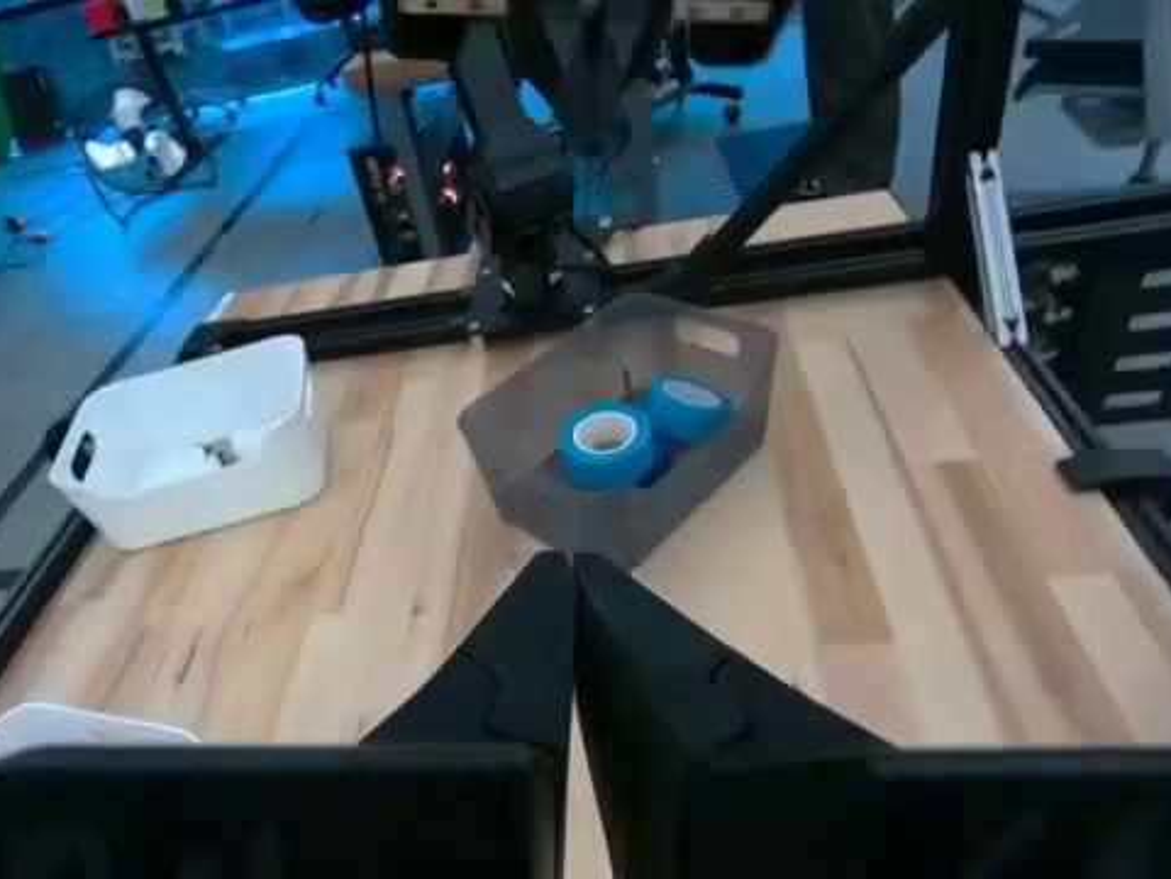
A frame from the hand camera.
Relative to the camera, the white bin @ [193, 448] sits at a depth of 695 mm.
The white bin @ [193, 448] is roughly 198 mm across.
